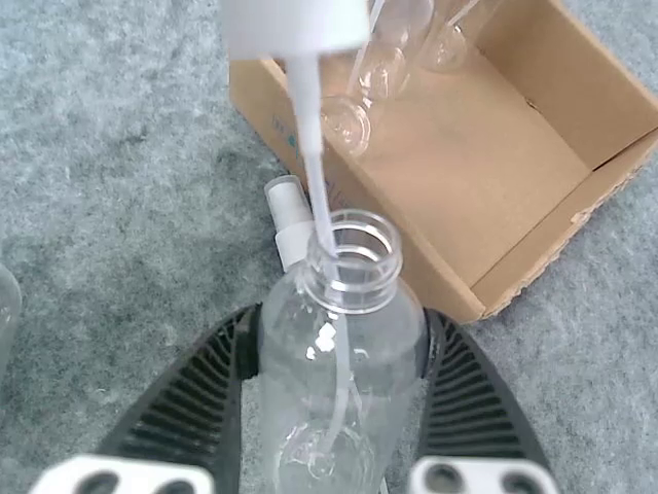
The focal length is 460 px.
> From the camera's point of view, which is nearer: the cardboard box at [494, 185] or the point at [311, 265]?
point at [311, 265]
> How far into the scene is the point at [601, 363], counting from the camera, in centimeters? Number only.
24.7
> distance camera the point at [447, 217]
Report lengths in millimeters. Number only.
250
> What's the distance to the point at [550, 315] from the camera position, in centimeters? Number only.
24.9
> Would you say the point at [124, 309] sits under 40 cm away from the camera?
yes
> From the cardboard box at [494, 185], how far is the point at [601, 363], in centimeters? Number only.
11.1
